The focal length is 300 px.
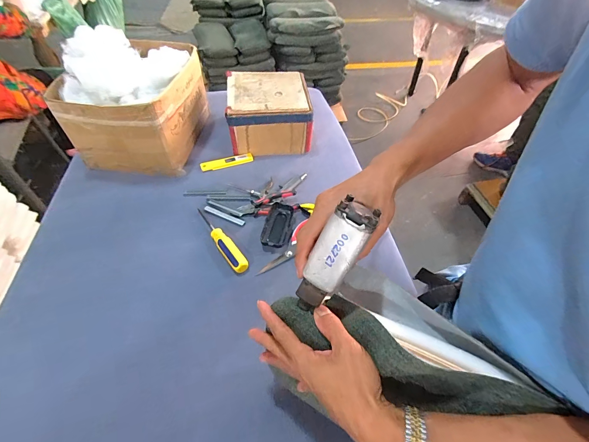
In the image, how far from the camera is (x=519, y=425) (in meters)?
0.247

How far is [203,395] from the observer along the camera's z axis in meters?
0.468

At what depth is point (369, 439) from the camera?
0.252m

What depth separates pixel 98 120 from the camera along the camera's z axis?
0.642m

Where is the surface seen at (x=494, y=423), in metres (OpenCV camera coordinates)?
(0.166, 0.168, 0.251)

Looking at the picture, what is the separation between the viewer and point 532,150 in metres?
0.252

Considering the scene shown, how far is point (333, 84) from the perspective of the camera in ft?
6.830

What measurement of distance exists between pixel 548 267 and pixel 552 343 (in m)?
0.068

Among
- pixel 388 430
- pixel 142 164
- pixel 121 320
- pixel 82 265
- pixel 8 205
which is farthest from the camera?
pixel 8 205

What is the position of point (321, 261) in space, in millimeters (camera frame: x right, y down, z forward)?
(27, 40, 299)

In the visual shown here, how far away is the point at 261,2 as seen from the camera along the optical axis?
2144 mm

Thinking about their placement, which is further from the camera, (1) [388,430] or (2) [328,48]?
(2) [328,48]

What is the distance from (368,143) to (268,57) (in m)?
0.890

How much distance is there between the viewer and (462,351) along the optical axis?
12.08 inches

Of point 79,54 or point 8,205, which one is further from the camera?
point 8,205

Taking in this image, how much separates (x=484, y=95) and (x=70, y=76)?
2.519ft

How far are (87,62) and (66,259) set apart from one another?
0.436 m

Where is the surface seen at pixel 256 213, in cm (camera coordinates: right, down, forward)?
(-8.6, -1.6, 68.0)

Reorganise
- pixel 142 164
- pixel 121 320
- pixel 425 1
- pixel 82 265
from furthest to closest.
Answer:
pixel 425 1 → pixel 142 164 → pixel 82 265 → pixel 121 320

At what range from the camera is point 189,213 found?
684 mm

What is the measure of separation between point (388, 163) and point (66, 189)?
77.3 centimetres

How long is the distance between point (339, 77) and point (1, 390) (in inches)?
84.66

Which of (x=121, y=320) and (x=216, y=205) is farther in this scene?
(x=216, y=205)
